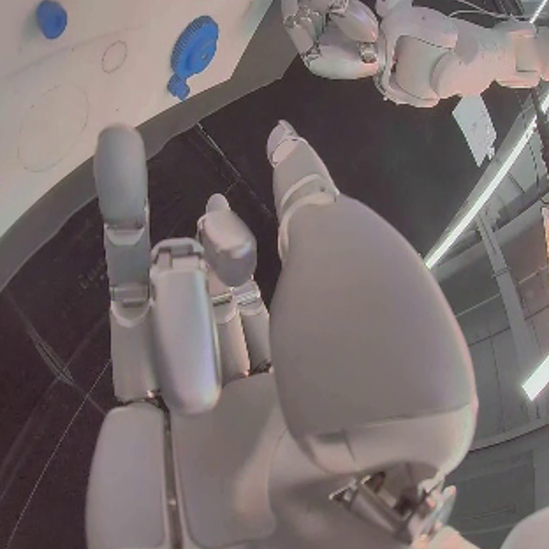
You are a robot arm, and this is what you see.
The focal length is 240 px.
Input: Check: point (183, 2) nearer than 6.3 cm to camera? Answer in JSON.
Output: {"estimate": false}
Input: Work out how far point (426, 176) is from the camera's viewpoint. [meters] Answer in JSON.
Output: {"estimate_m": 0.912}
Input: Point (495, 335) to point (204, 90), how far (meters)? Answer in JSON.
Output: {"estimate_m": 3.239}
